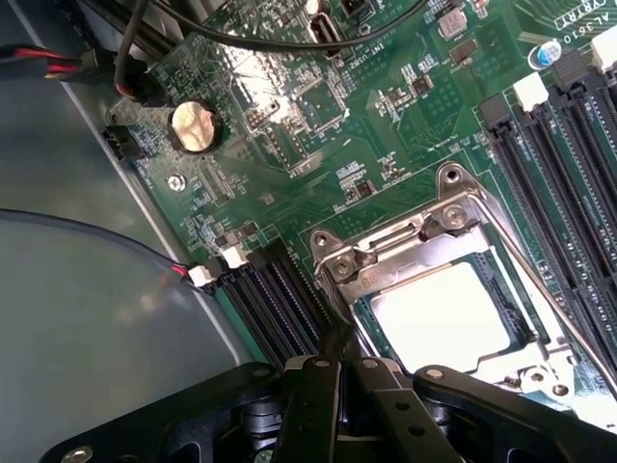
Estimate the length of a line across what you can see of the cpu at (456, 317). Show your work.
Actual size ≈ 4.2 cm
Edges: (394, 347), (492, 300)
Size in the image = sqrt((492 - 394)^2 + (347 - 300)^2) = 109 px
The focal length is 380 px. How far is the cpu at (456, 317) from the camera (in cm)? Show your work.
Depth = focal length * actual size / size in the image = 380 * 4.2 / 109 = 14.6 cm
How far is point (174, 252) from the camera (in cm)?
17.8
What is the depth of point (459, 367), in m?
0.150
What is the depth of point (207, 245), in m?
0.177
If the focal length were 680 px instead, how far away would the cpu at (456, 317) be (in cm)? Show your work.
Depth = focal length * actual size / size in the image = 680 * 4.2 / 109 = 26.2 cm
